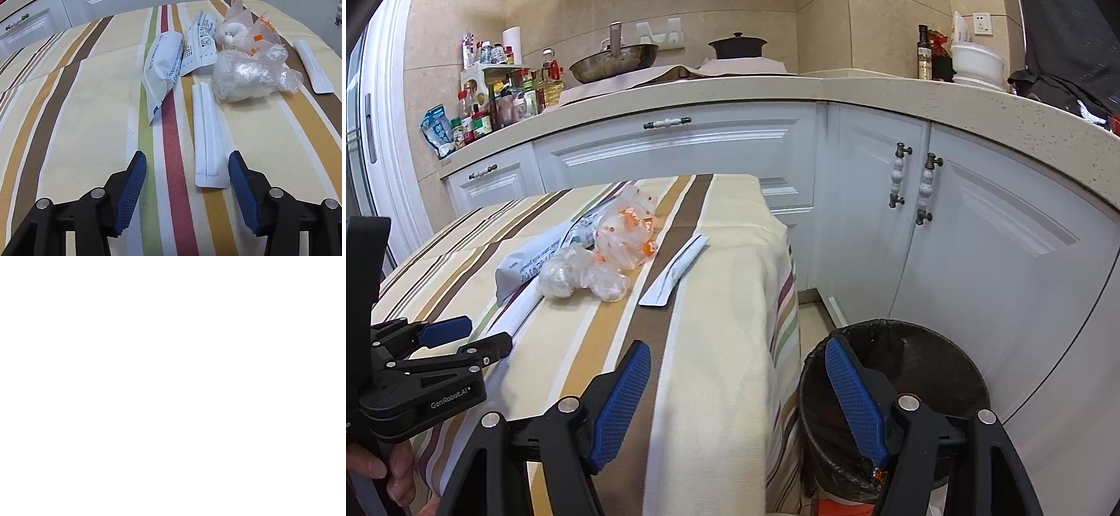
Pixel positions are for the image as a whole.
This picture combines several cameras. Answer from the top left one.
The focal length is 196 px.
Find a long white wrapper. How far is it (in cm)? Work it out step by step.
Position in the image: (208, 137)
Edges: (194, 136), (223, 135)
Apparent size = sqrt((223 - 194)^2 + (136 - 135)^2) = 29 px
True size: about 2.1 cm
Depth = focal length * true size / apparent size = 196 * 2.1 / 29 = 14.2 cm
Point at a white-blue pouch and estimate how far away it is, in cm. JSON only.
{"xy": [163, 68], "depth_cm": 15.9}
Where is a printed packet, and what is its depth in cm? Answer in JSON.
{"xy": [202, 42], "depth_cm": 19.2}
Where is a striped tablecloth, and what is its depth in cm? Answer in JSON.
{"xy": [60, 124], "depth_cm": 16.6}
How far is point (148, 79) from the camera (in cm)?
15.2
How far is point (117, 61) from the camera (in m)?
0.23
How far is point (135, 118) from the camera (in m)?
0.16
